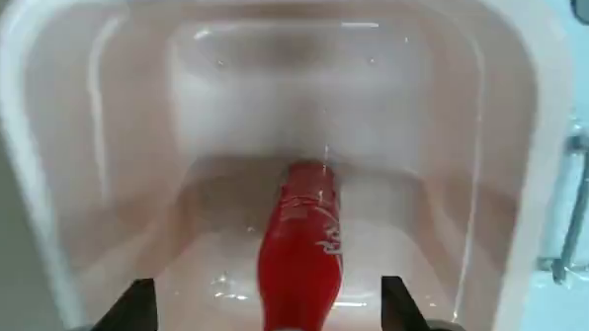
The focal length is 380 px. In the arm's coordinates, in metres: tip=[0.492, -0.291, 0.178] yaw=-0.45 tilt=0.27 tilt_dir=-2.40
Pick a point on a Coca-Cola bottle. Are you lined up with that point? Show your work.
Coca-Cola bottle: at (299, 248)
Spot straight below the gripper: (303, 142)
Gap right in the image: about 0.007 m
Gap up in the image: about -0.026 m
Image right, in the arm's axes = (cos(yaw), sin(yaw)) = (cos(-0.45), sin(-0.45)) = (0.900, -0.435)
Image up, in the arm's axes = (-sin(yaw), cos(yaw)) = (0.435, 0.900)
Move = gap right * image right + gap up * image up = 0.007 * (0.900, -0.435) + (-0.026) * (0.435, 0.900) = (-0.005, -0.026) m
Goal = tip + move = (0.492, -0.291) + (-0.005, -0.026) = (0.487, -0.317) m
Distance to move = sqrt((-0.005)^2 + (-0.026)^2) = 0.026 m
Lined up (within 0.02 m)? 0.026 >= 0.02, so no
